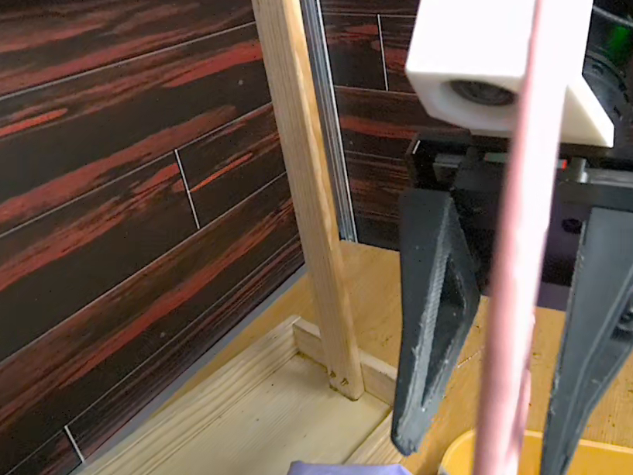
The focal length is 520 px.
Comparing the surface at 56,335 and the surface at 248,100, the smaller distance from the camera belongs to the surface at 56,335.
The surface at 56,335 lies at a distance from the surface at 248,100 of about 35.9 cm.
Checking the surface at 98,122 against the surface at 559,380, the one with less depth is the surface at 559,380.
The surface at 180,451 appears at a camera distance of 65.2 cm.
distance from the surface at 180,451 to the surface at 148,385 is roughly 13.4 cm
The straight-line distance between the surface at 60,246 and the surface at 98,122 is 12.7 cm.
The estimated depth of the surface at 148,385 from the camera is 76.2 cm.
